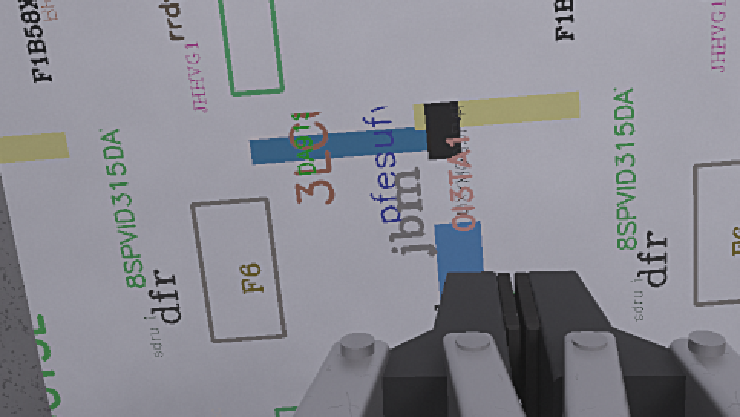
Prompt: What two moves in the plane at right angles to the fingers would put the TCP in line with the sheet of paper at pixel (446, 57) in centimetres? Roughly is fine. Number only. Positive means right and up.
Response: -1, 3

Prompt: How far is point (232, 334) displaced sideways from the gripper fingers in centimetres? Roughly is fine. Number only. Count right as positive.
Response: -8

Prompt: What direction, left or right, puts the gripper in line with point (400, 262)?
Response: left

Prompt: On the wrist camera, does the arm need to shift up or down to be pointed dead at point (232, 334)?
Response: down

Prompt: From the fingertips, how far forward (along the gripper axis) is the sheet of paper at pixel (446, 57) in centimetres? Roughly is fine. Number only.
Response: 10

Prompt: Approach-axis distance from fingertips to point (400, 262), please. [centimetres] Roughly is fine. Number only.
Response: 10

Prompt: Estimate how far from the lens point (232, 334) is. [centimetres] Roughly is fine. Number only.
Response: 25

